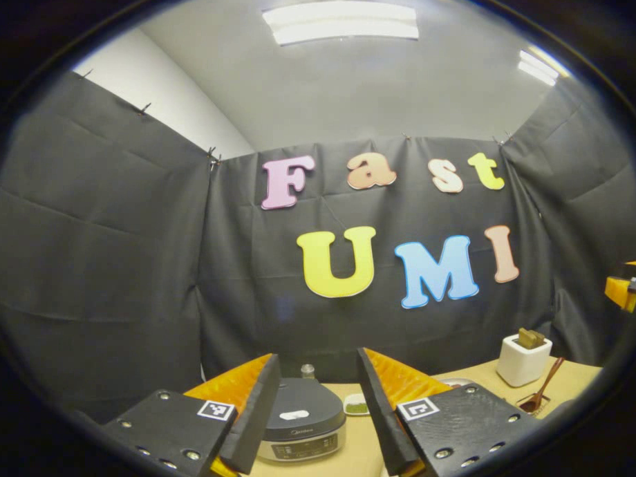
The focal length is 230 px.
In this image, which is closer: the point at (222, 176) or the small dish at pixel (356, 406)?
The small dish at pixel (356, 406)
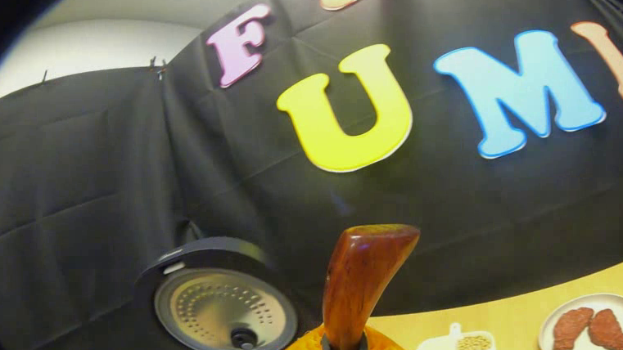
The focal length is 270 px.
In this image, which is closer: the wooden spoon at pixel (360, 284) or the point at (427, 345)?
The wooden spoon at pixel (360, 284)
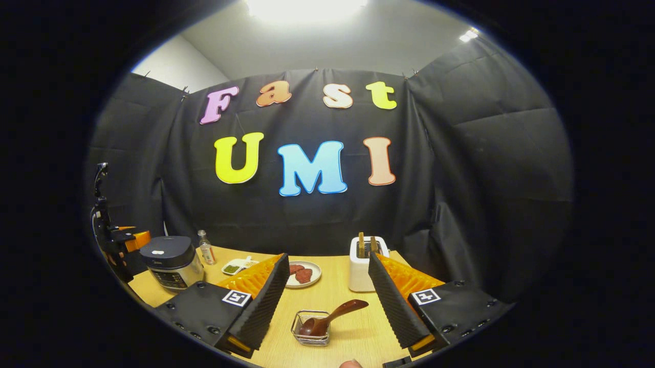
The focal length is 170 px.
In this image, which is closer: the point at (303, 150) or the small bottle at pixel (205, 247)?
The small bottle at pixel (205, 247)
